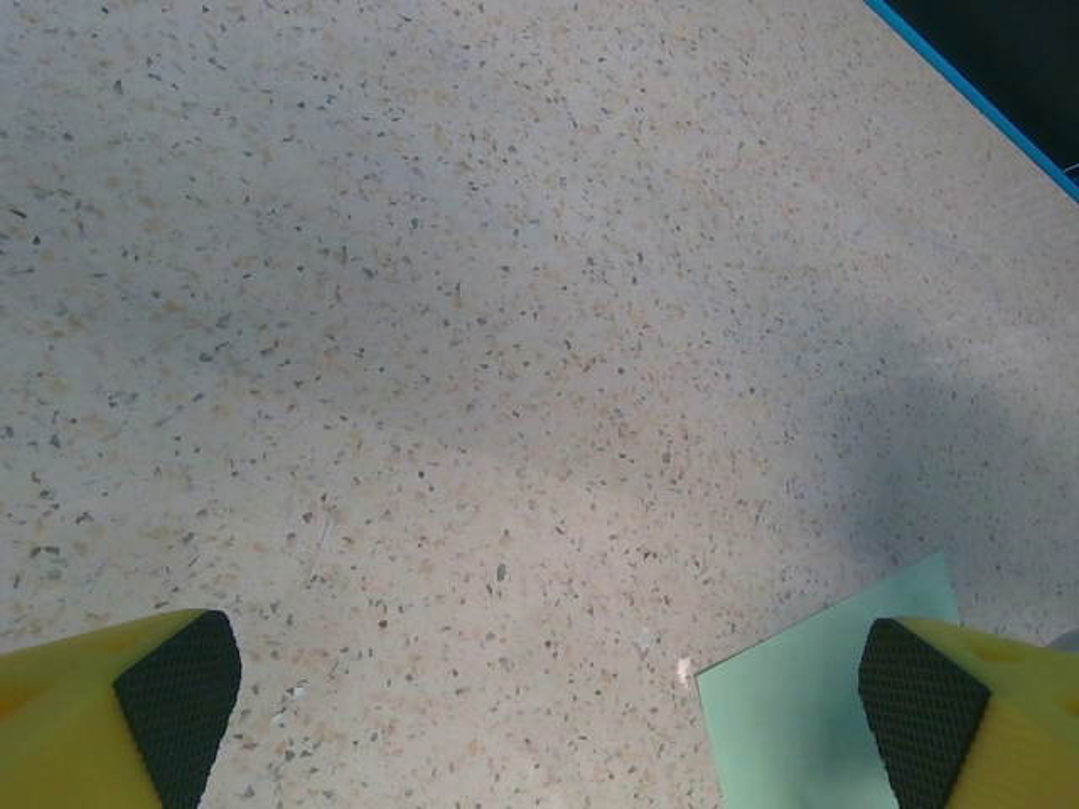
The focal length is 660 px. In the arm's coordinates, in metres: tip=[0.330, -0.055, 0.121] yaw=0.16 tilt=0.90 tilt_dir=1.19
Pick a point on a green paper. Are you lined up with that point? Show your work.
Green paper: pixel (788, 732)
Going straight down, the gripper lands at: (334, 608)
Offset right in the image ≈ 0.187 m
Offset up in the image ≈ -0.051 m
Image right, in the arm's axes = (cos(yaw), sin(yaw)) = (cos(0.16), sin(0.16)) = (0.987, 0.159)
Image up, in the arm's axes = (-sin(yaw), cos(yaw)) = (-0.159, 0.987)
Move = offset right × image right + offset up × image up = 0.187 × (0.987, 0.159) + (-0.051) × (-0.159, 0.987) = (0.193, -0.021) m
Target = tip + move = (0.330, -0.055) + (0.193, -0.021) = (0.523, -0.076) m
Length of the move = √(0.193² + (-0.021)²) = 0.194 m
Lined up (within 0.02 m)? 0.194 ≥ 0.02, so no
